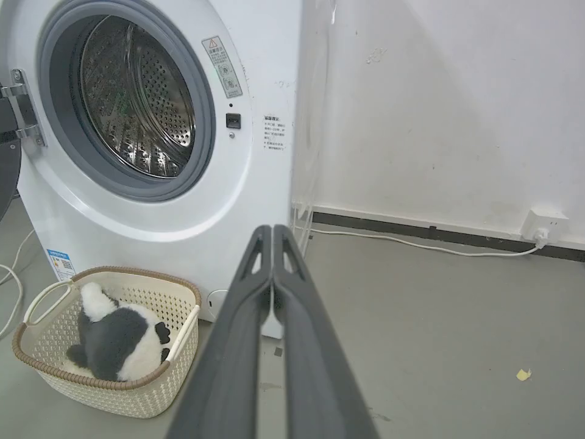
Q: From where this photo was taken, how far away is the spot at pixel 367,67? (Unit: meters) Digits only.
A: 0.828
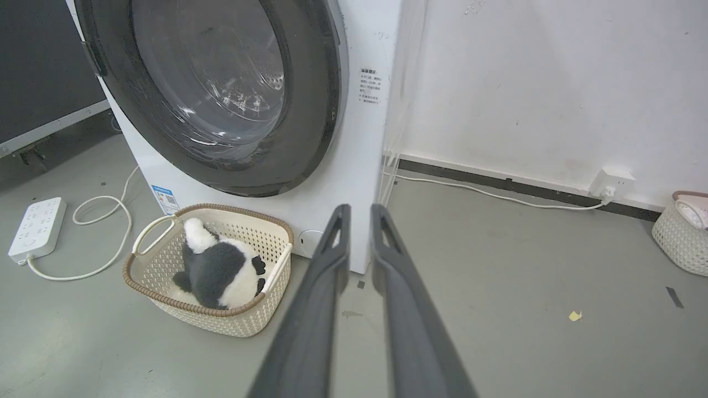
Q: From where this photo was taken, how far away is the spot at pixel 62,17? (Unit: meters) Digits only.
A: 0.884
